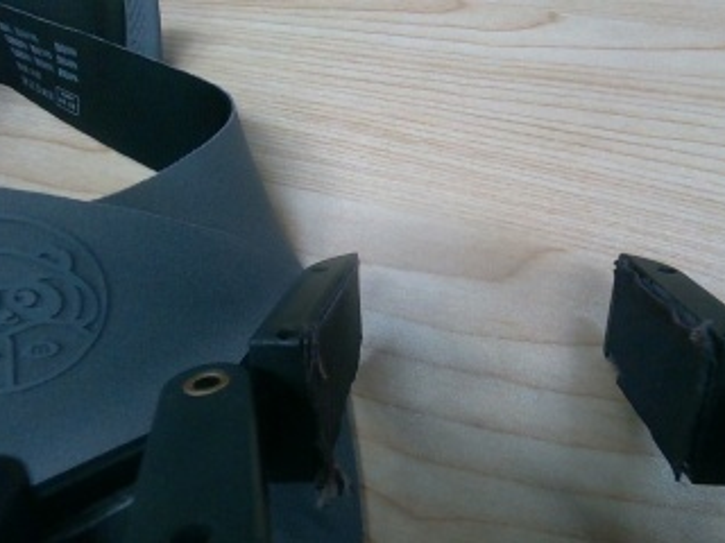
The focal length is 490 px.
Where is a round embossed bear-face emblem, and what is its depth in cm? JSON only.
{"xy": [32, 290], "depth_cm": 7.2}
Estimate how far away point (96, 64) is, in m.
0.144
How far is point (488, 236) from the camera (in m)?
0.129
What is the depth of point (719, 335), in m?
0.067
